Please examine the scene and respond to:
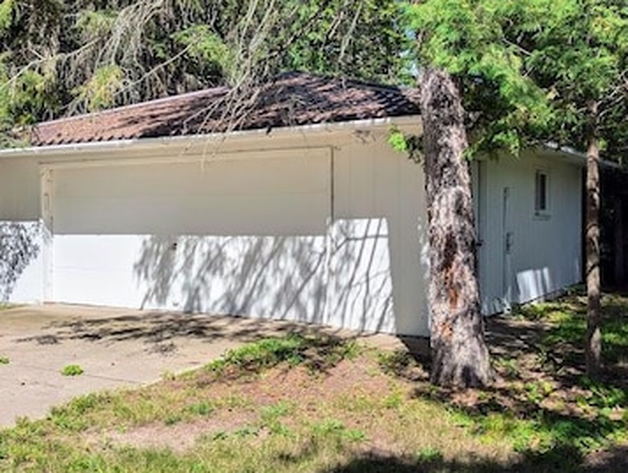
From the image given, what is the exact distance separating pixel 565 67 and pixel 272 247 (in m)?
6.26

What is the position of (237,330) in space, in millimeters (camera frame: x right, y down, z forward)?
(-973, 1187, 9517)

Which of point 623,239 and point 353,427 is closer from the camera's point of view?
point 353,427

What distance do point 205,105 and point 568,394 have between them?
23.6 feet

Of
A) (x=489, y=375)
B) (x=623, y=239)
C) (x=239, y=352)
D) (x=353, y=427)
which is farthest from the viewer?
(x=623, y=239)

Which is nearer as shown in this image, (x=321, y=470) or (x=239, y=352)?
(x=321, y=470)

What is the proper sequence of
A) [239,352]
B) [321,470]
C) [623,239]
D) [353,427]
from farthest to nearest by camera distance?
[623,239]
[239,352]
[353,427]
[321,470]

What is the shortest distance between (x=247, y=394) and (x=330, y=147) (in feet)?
14.2

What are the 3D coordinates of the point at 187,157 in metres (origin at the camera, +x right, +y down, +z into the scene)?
(-1.82, -1.13, 10.85)

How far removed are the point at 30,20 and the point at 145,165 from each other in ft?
8.74

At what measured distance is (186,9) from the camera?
7.91 metres

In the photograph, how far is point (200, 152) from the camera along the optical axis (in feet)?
34.7

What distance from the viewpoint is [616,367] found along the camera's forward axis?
7320mm

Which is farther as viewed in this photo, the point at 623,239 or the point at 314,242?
the point at 623,239

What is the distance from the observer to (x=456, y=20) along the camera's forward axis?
437 cm

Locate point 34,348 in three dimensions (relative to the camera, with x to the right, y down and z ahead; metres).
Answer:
(-3.14, 1.26, 8.26)

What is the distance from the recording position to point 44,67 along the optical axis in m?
8.04

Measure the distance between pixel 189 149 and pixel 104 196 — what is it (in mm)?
2047

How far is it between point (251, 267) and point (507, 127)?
542cm

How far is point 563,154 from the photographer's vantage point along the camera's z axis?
12124 millimetres

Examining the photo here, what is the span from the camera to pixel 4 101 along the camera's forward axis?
7.94m

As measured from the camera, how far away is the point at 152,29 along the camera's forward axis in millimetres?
8171

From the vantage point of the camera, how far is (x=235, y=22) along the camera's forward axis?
815cm
